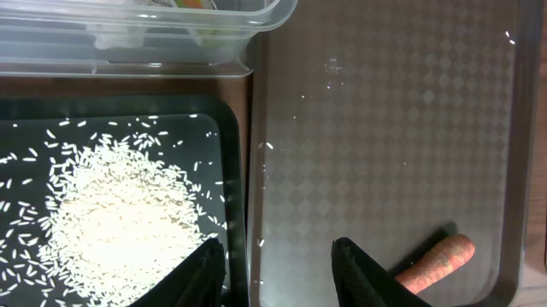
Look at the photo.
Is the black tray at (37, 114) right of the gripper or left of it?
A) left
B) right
A
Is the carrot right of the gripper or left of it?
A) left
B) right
B
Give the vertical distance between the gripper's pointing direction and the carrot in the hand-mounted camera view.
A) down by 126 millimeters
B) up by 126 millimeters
A
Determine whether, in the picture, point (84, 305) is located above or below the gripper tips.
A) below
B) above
A
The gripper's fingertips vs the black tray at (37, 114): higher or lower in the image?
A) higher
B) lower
B
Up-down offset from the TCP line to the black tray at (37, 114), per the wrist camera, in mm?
Up by 14 millimeters.
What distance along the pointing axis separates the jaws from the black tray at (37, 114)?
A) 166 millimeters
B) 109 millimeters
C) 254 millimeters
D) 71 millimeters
B
